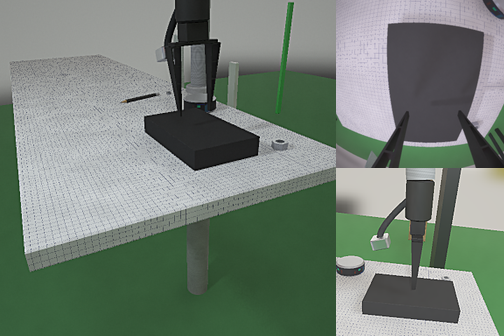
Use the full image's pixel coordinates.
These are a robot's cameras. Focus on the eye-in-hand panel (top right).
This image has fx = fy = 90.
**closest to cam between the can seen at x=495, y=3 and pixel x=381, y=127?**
the can seen at x=495, y=3

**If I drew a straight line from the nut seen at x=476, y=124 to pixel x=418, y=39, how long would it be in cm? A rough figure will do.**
23 cm

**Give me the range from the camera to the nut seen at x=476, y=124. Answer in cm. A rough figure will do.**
19 cm

